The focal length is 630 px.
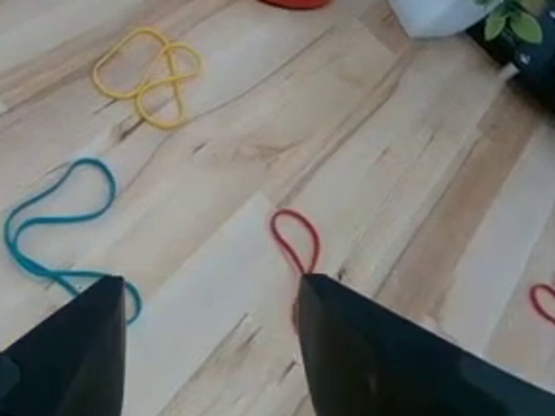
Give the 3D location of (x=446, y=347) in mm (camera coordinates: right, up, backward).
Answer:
(20, -17, -82)

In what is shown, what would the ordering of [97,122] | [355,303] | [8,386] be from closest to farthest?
[8,386]
[355,303]
[97,122]

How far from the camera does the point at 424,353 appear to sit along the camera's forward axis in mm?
79

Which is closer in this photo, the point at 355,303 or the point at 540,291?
the point at 355,303

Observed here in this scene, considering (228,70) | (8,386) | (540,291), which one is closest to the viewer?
(8,386)

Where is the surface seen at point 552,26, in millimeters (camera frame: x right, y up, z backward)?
(251, 170, -631)

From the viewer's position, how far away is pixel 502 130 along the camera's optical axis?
1.877 ft

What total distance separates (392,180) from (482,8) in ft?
0.524

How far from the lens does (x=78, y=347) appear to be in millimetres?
73

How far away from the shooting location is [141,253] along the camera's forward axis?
1.106ft

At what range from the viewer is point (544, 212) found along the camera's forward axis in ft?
1.784

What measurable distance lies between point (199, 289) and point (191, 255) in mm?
21

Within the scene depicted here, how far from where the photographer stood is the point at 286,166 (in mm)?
423

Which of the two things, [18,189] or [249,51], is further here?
[249,51]

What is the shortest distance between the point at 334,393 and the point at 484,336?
0.376 metres

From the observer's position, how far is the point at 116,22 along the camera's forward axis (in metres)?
0.406

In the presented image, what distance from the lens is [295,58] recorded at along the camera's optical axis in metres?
0.480

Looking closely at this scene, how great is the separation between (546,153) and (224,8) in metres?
0.311

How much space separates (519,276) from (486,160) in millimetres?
100

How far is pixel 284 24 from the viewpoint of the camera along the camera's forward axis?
49.4 cm

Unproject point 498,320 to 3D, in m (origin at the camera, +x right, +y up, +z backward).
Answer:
(0.146, -0.076, -0.457)

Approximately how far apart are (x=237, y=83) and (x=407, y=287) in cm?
17.7
